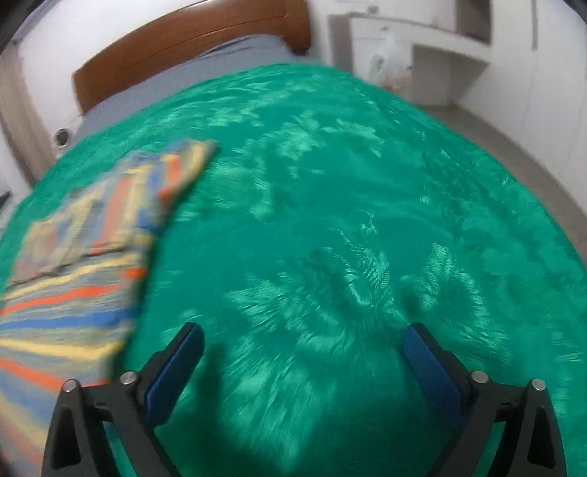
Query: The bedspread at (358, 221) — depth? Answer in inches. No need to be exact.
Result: About 5in.
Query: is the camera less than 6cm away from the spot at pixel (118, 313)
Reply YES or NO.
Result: NO
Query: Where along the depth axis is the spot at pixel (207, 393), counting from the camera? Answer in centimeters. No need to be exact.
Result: Estimated at 8cm.
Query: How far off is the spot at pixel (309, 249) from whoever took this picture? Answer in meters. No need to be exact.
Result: Estimated at 0.13m.
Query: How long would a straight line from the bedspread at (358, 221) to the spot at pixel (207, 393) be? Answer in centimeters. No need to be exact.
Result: Around 12cm, point to point.
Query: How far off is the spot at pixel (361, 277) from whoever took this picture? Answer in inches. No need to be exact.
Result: Roughly 4in from the viewpoint.
